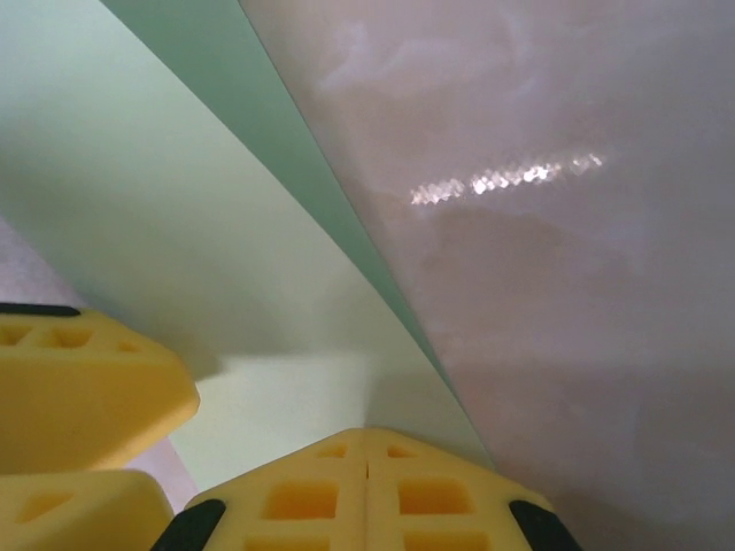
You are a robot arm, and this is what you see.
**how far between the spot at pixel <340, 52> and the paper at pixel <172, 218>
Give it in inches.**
2.1 inches

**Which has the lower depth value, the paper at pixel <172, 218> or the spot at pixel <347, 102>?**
the spot at pixel <347, 102>

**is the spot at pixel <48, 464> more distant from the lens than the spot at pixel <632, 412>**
yep

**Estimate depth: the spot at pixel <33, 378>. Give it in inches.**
3.4 inches

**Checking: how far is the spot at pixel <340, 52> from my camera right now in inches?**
2.9 inches

